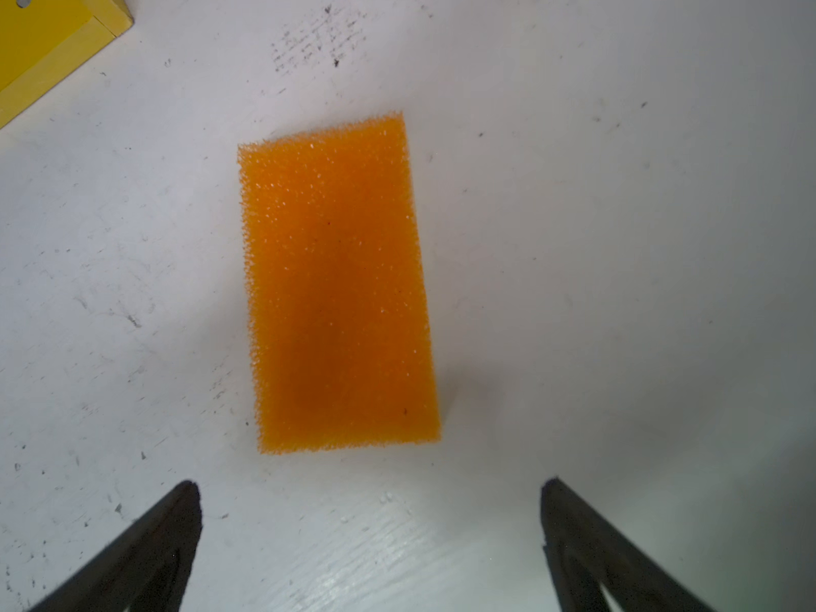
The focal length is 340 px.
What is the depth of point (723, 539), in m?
0.119
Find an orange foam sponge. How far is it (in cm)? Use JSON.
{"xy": [336, 281], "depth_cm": 13.0}
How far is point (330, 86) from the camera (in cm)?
15.8
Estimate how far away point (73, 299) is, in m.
0.171
